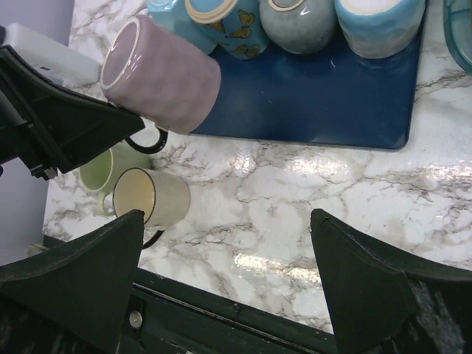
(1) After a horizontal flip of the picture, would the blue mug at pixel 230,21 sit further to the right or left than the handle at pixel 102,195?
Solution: Left.
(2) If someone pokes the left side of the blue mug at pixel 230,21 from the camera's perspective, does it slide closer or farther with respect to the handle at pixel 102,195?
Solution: Farther.
